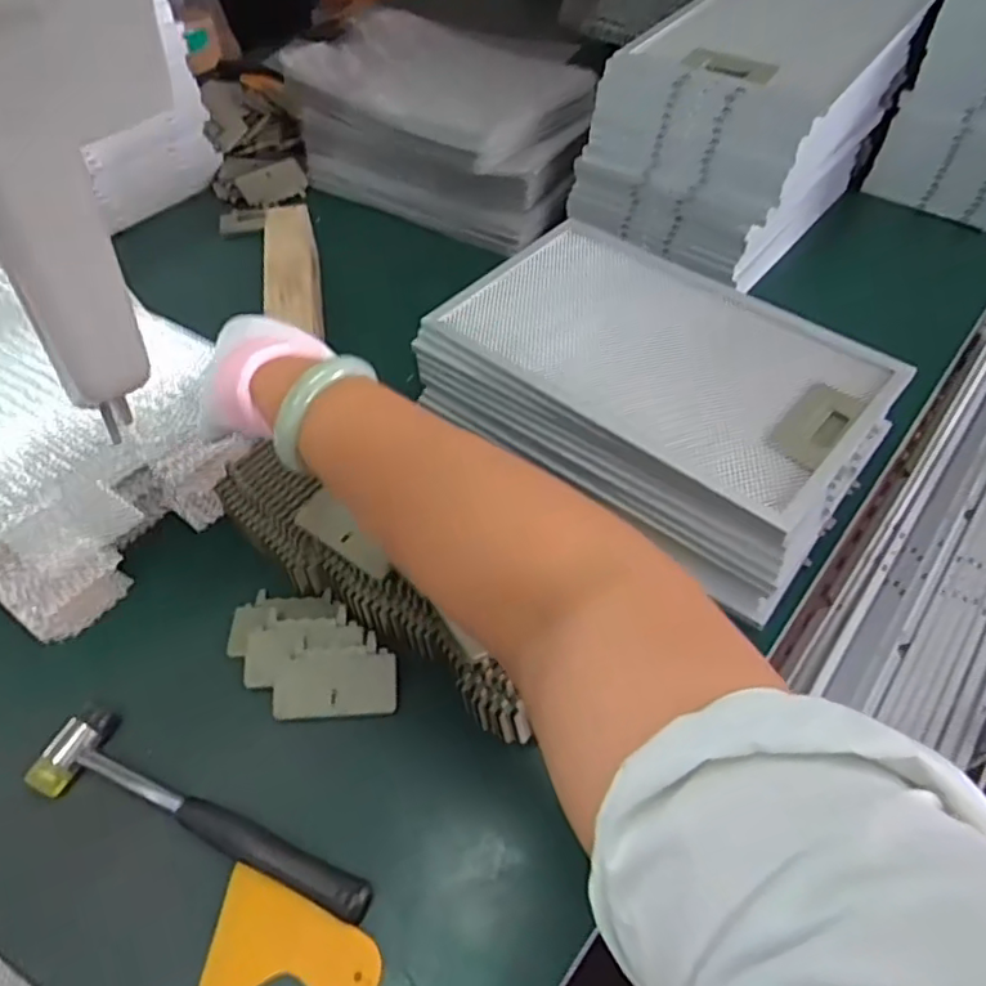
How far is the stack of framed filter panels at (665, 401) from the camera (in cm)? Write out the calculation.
Edges: (427, 314), (808, 556)
Real size: about 37.8 cm
Size in pixels = sqrt((808 - 427)^2 + (556 - 314)^2) = 451 px
Focal length: about 740 px
Depth = focal length * real size / size in pixels = 740 * 37.8 / 451 = 62.0 cm
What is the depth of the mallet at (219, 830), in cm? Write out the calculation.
Edges: (39, 755), (372, 893)
Real size: about 22.8 cm
Size in pixels = sqrt((372 - 39)^2 + (893 - 755)^2) = 360 px
Depth = focal length * real size / size in pixels = 740 * 22.8 / 360 = 46.9 cm
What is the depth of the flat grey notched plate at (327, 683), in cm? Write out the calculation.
Edges: (273, 687), (397, 679)
Real size: about 8.8 cm
Size in pixels = sqrt((397 - 273)^2 + (687 - 679)^2) = 124 px
Depth = focal length * real size / size in pixels = 740 * 8.8 / 124 = 52.5 cm
